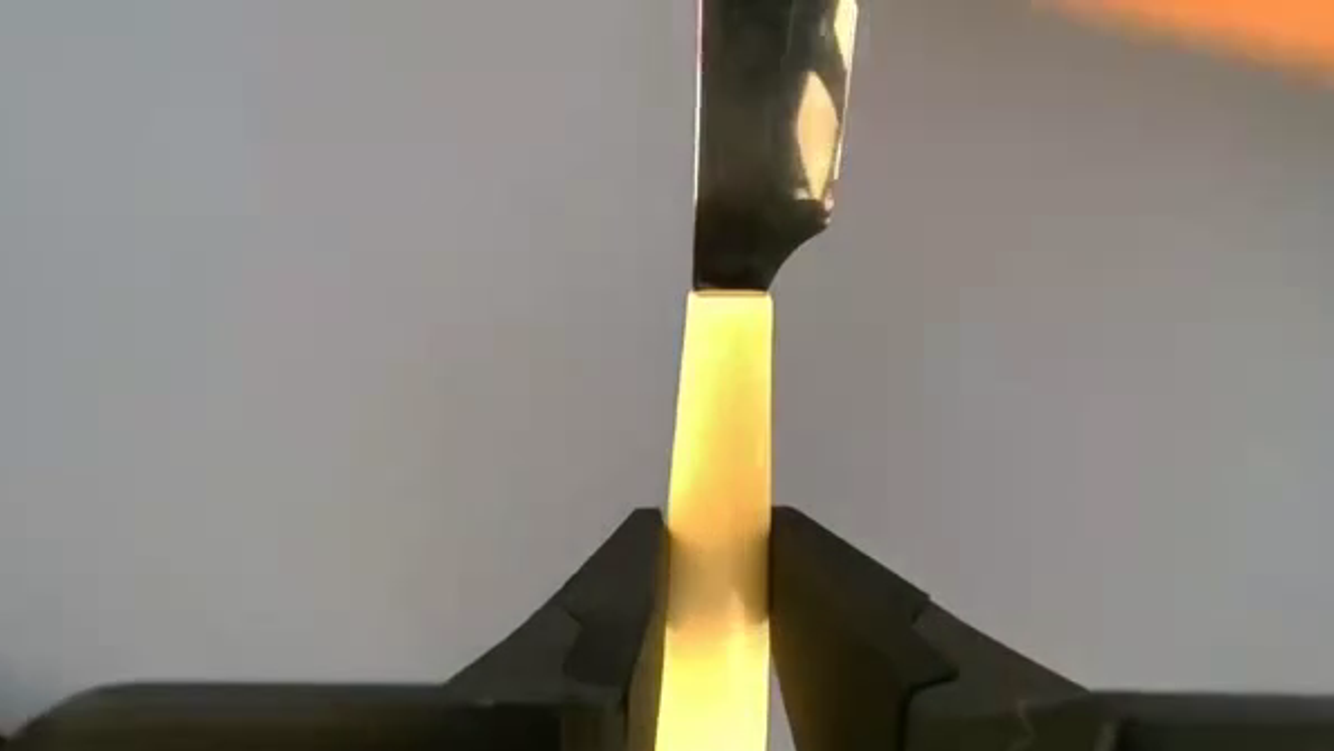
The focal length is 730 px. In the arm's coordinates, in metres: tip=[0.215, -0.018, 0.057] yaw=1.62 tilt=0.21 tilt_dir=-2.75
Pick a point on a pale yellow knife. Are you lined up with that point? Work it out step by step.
Pale yellow knife: pixel (720, 485)
Where the gripper would land: (710, 537)
Gap right in the image ≈ 0.002 m
Gap up in the image ≈ 0.011 m
Image right, in the arm's axes = (cos(yaw), sin(yaw)) = (cos(1.62), sin(1.62)) = (-0.049, 0.999)
Image up, in the arm's axes = (-sin(yaw), cos(yaw)) = (-0.999, -0.049)
Move = gap right × image right + gap up × image up = 0.002 × (-0.049, 0.999) + 0.011 × (-0.999, -0.049) = (-0.011, 0.001) m
Target = tip + move = (0.215, -0.018) + (-0.011, 0.001) = (0.204, -0.017) m
Length of the move = √((-0.011)² + 0.001²) = 0.011 m
Lined up (within 0.02 m)? 0.011 < 0.02, so yes
